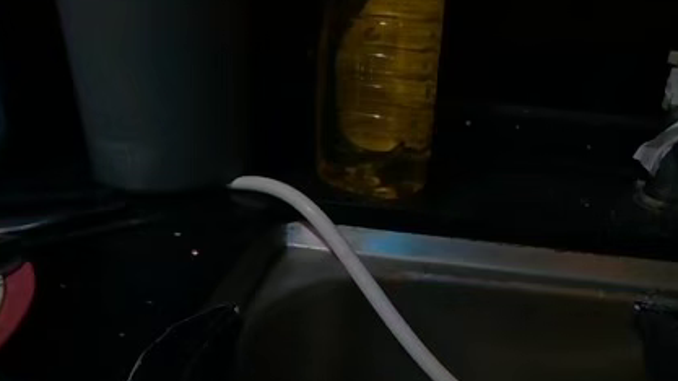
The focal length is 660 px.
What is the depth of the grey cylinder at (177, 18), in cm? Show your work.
Real span ≈ 11.0 cm
Edge pixels: (60, 18), (246, 18)
Apparent span = 246 - 60 = 186 px
Distance from the camera = focal length · real span / apparent span = 660 · 11.0 / 186 = 39.0 cm
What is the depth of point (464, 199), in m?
0.457
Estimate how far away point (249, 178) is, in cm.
44.3
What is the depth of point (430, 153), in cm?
50.3
